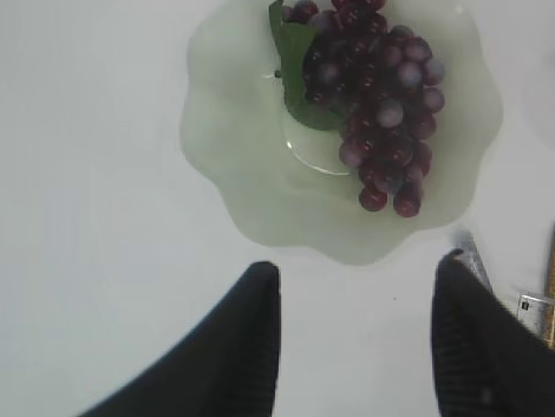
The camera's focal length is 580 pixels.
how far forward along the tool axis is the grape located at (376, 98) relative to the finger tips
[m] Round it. 0.26m
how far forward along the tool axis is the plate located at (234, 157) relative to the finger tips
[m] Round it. 0.28m
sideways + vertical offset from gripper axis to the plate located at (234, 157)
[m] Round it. 0.08m to the left / 0.08m down
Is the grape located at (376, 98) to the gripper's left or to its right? Right
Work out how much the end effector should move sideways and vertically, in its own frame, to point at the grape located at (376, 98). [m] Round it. 0.02m to the right / 0.03m down
